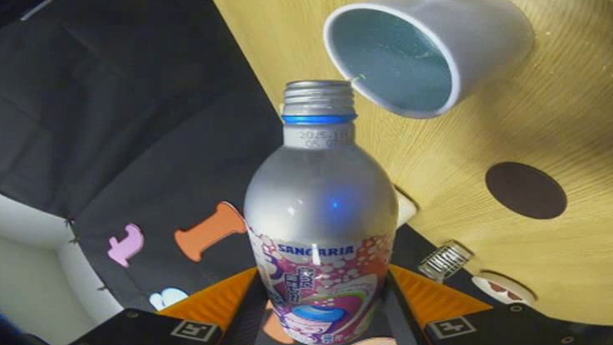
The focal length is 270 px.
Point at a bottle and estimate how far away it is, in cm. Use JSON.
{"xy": [320, 199], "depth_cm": 8.8}
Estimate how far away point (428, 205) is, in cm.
44.2
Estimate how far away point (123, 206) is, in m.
0.752
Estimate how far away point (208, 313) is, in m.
0.088
